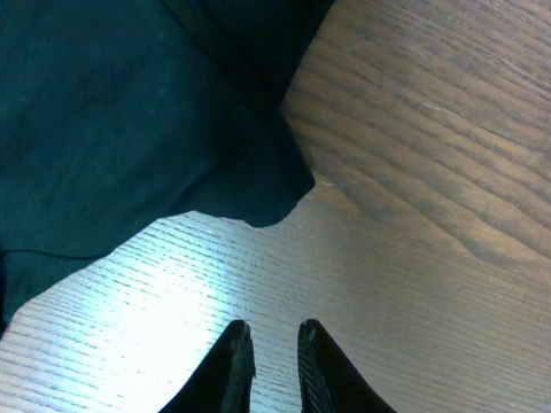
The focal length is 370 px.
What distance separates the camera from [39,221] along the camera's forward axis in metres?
0.17

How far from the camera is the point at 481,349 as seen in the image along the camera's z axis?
23.3cm

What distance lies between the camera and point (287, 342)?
217 mm

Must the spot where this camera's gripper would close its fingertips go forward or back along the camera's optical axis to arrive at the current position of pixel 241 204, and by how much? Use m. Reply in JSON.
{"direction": "forward", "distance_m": 0.089}

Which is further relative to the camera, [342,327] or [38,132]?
[342,327]

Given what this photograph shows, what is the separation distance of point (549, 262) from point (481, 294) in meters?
0.05

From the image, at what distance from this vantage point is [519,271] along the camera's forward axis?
22.7 centimetres

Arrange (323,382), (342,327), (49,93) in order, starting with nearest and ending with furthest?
(323,382) → (49,93) → (342,327)

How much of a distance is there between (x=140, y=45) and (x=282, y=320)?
0.16 meters

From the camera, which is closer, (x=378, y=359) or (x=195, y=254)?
(x=195, y=254)

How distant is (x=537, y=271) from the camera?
22.8cm

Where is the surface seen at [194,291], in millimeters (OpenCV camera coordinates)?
(-45, 47, 206)

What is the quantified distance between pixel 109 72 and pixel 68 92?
0.81 inches

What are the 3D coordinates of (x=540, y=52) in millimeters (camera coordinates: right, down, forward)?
(148, -87, 207)

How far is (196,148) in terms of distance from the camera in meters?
0.18

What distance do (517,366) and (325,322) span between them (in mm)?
133

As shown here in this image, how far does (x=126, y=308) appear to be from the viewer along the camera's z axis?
0.20 m

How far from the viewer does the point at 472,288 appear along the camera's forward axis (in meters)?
0.23

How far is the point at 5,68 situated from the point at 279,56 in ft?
0.41

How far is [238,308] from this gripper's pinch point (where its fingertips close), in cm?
11.9

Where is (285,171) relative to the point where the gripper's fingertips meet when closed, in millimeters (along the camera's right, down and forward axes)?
(6, -51, 89)

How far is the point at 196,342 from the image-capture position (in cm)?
21.1

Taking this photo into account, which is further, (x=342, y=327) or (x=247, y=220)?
(x=342, y=327)

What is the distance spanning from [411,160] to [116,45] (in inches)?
6.29

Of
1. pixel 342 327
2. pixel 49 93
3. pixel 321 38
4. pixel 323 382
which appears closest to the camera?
pixel 323 382

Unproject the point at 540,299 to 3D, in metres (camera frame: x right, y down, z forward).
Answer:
(0.166, 0.059, 0.232)

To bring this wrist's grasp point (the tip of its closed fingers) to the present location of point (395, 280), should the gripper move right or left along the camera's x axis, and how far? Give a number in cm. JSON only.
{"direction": "right", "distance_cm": 7.1}
